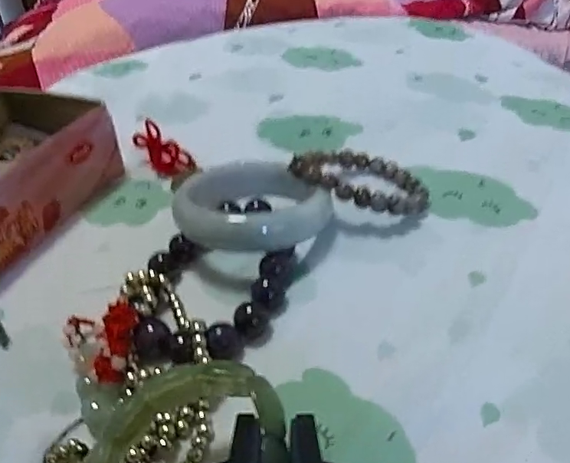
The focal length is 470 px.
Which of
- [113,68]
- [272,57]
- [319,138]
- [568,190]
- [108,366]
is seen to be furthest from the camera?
[113,68]

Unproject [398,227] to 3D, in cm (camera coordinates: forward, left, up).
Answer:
(21.2, -5.2, 0.3)

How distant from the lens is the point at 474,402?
0.141m

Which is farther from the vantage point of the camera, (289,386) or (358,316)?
(358,316)

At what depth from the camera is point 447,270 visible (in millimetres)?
188

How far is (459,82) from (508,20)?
859mm

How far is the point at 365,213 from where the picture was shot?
0.726ft

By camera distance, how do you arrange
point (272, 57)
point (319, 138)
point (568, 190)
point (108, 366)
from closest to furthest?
1. point (108, 366)
2. point (568, 190)
3. point (319, 138)
4. point (272, 57)

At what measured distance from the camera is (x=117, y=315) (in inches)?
6.43

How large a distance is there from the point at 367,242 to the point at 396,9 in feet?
2.875

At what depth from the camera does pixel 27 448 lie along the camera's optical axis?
14.0 centimetres

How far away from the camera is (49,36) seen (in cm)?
82.5

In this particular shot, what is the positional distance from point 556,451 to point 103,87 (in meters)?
0.414

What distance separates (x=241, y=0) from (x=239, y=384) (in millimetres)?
884

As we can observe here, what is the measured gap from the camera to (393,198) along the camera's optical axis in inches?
8.25

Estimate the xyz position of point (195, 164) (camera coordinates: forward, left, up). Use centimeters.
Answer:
(27.2, 5.2, 4.0)

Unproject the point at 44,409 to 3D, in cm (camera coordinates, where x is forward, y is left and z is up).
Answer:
(15.3, 9.3, -6.5)

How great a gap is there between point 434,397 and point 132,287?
0.121 m

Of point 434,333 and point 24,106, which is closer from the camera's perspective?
point 434,333

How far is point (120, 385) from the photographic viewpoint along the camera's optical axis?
0.486ft

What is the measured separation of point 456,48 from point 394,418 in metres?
0.336

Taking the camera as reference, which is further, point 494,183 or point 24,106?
point 24,106

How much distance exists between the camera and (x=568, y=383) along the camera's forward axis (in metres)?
0.138
